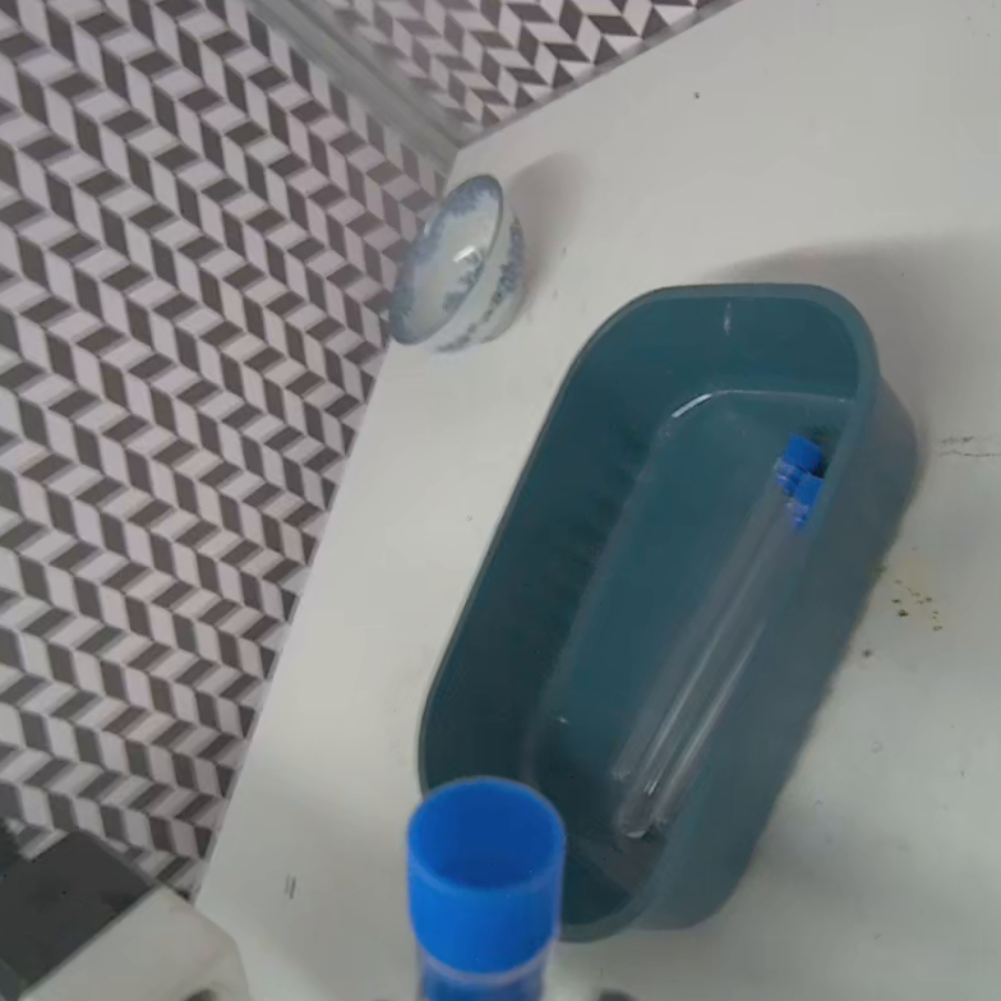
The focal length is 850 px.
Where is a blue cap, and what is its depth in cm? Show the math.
Position in the image: (492, 933)
Endpoints: (409, 900), (559, 900)
Apparent span = 559 - 409 = 150 px
Actual span ≈ 1.4 cm
Distance = focal length * actual span / apparent span = 850 * 1.4 / 150 = 7.9 cm
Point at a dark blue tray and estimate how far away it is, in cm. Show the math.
Position in the image: (713, 369)
Endpoints: (499, 528), (832, 673)
Apparent span = sqrt((832 - 499)^2 + (673 - 528)^2) = 363 px
Actual span ≈ 15.6 cm
Distance = focal length * actual span / apparent span = 850 * 15.6 / 363 = 36.5 cm
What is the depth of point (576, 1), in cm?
59.5
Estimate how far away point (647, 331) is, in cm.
39.7
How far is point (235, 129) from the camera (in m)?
0.681
